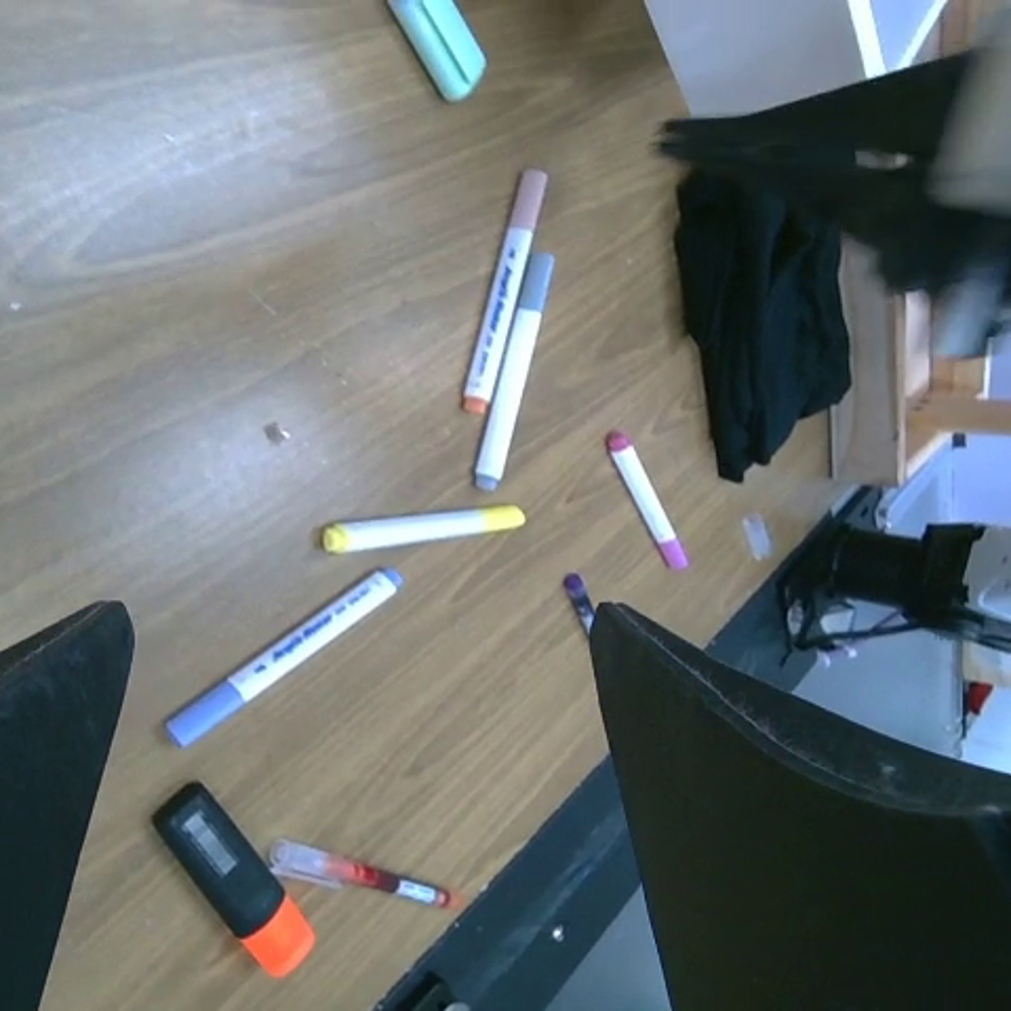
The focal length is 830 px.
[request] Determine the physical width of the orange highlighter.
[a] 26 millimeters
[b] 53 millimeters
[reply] a
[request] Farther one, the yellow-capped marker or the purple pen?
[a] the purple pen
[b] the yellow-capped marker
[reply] a
